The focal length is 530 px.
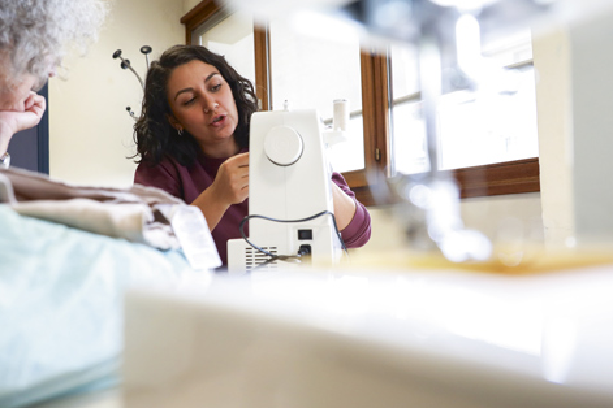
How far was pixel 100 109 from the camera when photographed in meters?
3.16

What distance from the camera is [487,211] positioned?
1.81 metres

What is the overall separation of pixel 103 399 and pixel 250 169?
0.55m

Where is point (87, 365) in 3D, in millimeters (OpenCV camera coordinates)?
(-128, 95, 307)

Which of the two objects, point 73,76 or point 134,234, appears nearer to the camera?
point 134,234

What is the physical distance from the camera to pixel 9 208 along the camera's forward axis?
0.37 meters

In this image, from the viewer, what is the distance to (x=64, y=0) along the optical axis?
0.88 metres

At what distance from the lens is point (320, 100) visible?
2562 millimetres

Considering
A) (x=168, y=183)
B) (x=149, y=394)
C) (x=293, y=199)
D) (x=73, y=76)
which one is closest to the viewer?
(x=149, y=394)

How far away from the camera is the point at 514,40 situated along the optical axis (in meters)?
1.40

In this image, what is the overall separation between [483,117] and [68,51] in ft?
4.34

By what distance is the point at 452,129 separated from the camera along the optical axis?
191 centimetres

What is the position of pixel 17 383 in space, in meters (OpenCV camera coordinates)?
(-0.15, 0.09, 0.27)

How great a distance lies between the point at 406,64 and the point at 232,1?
4.49ft

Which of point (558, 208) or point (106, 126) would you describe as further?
point (106, 126)

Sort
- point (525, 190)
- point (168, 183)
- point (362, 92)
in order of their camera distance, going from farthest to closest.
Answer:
point (362, 92), point (525, 190), point (168, 183)

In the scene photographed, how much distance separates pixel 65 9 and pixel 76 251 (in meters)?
0.71

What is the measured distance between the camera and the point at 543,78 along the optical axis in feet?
4.48

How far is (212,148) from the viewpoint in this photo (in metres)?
1.55

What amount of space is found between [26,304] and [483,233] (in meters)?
1.64

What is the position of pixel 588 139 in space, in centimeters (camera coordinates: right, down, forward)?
(29, -7, 56)

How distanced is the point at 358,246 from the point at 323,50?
1.49 metres

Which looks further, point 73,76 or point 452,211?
point 73,76
